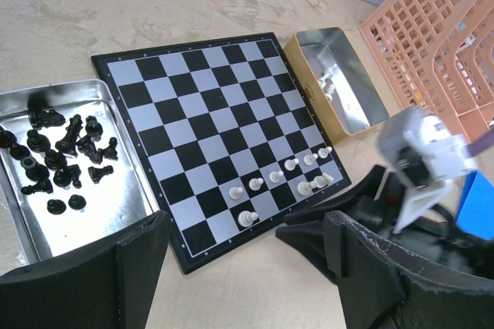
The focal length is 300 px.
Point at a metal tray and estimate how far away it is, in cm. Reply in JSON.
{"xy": [121, 199], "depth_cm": 33.1}
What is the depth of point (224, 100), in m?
0.41
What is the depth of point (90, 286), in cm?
7.8
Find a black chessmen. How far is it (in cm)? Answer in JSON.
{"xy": [66, 144], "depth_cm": 31.2}
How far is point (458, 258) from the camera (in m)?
0.21
